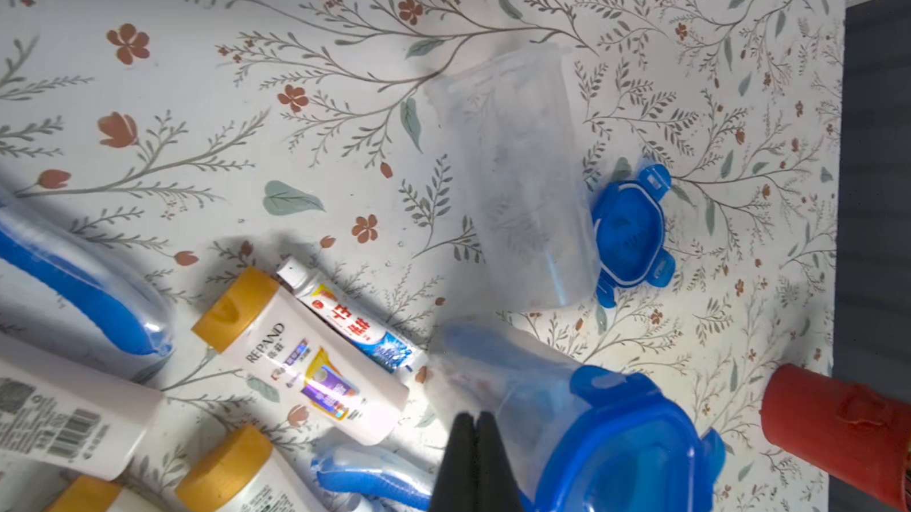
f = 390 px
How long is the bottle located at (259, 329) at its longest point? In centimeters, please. approx. 11.7 cm
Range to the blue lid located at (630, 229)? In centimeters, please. approx. 33.6 cm
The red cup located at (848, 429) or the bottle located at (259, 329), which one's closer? the bottle
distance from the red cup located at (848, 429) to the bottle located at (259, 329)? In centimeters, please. approx. 53.0 cm
